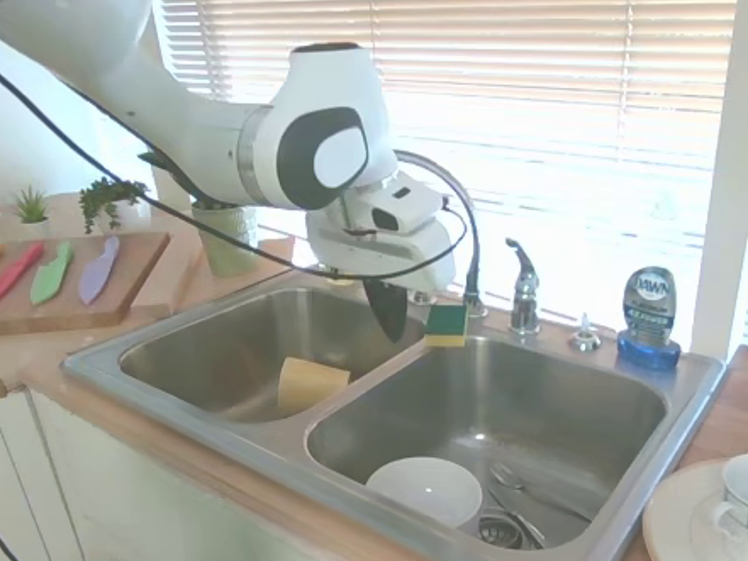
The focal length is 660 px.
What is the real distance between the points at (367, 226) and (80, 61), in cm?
31.5
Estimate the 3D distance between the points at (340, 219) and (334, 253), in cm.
9.7
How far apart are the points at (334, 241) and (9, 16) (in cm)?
42.2
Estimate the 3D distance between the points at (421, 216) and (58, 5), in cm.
36.3
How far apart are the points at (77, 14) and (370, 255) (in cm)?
39.7
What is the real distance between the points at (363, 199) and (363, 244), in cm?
7.9
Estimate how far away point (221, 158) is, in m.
0.602
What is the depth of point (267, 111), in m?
0.598
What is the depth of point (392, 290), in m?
0.778
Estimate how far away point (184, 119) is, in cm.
60.1
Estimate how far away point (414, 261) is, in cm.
70.9
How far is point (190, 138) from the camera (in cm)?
61.1
